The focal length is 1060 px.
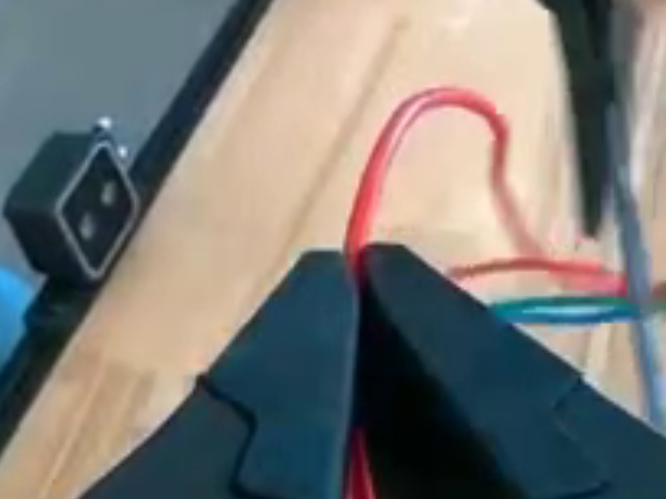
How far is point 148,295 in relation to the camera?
42.6cm

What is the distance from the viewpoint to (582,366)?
382 mm

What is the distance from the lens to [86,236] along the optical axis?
427 mm

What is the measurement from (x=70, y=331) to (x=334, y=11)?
0.710ft

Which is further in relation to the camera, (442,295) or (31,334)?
(31,334)

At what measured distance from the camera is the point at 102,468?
1.249 feet

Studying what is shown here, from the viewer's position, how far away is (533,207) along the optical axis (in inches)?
16.98

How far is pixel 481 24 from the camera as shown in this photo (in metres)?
0.51

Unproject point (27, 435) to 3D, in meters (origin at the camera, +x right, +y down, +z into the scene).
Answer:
(-0.112, 0.067, 0.393)

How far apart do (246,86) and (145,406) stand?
0.18 metres

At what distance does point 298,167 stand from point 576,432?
39.7 centimetres

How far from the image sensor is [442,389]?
7.6cm

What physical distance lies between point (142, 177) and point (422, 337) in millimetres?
402

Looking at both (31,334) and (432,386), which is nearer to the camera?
(432,386)

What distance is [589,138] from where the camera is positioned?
0.28 m

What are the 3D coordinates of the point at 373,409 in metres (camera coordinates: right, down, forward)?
(0.003, 0.014, 0.094)

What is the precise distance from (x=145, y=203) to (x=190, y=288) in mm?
57

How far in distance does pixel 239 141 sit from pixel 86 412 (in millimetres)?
145

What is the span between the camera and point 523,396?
7.4cm

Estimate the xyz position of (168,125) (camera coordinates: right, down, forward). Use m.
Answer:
(-0.078, -0.059, 0.493)
